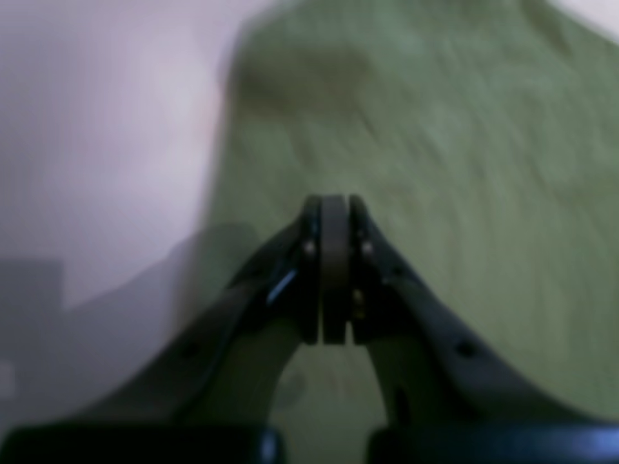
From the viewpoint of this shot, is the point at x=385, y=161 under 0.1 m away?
no
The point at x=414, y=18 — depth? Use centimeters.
18.9 cm
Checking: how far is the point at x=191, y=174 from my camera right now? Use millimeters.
166 mm
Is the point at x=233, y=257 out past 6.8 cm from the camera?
yes
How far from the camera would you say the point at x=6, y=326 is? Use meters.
0.152 m
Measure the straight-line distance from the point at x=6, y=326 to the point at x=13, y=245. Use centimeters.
3.4 cm
